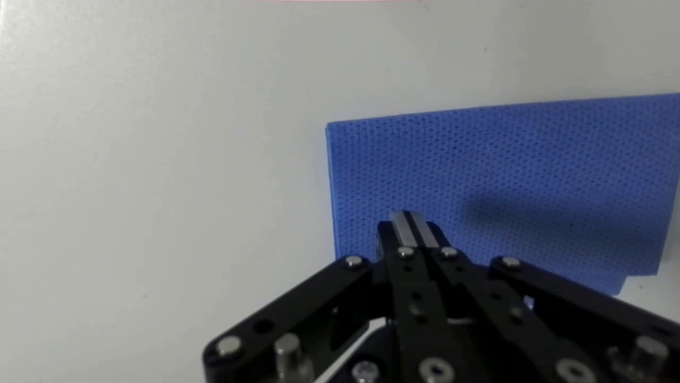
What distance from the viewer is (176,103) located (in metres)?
0.206

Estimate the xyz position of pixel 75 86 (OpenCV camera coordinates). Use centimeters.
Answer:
(-13.6, -5.5, 20.0)

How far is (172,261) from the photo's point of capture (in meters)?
0.245

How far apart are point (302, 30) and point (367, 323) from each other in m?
0.144

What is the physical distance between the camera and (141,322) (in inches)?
10.33

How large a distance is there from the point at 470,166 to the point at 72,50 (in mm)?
213

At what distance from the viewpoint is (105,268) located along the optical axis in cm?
24.5

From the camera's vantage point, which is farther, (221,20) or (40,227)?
(40,227)

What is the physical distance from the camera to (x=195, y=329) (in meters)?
0.266

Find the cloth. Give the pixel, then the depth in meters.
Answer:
(510, 153), 0.212 meters

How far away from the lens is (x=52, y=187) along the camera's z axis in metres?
0.222

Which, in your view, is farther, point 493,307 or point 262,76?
point 262,76

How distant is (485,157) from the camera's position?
0.212 metres

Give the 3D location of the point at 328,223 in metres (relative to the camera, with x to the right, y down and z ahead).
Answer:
(-0.007, 0.018, 0.239)

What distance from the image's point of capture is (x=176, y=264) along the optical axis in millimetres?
246

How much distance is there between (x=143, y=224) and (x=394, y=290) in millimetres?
184

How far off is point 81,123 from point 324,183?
13.4 centimetres

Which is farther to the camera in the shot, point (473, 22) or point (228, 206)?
point (228, 206)
